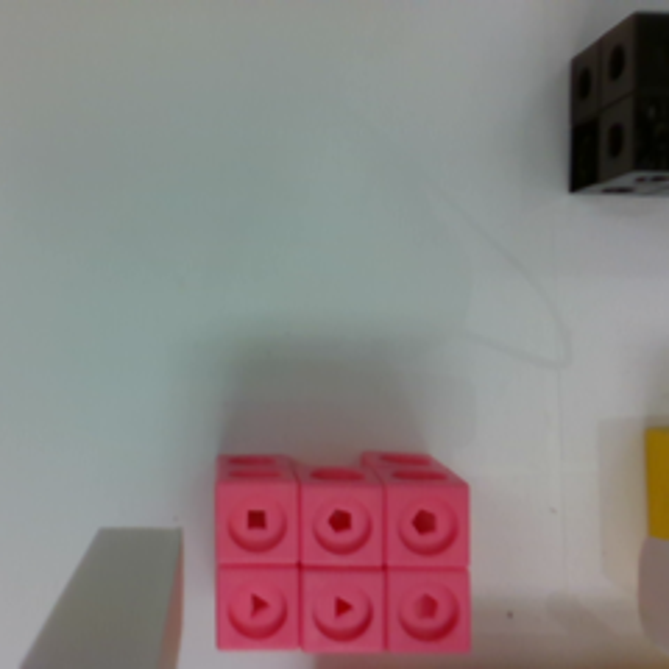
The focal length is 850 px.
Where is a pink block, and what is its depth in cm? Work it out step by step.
Position in the image: (257, 620)
Edge pixels: (218, 607), (296, 607)
Size in pixels = 296 - 218 = 78 px
Actual size ~ 1.8 cm
Distance = focal length * actual size / size in pixels = 850 * 1.8 / 78 = 19.6 cm
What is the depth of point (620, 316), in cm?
23.8
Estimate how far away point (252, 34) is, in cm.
23.7
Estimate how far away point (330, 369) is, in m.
0.24
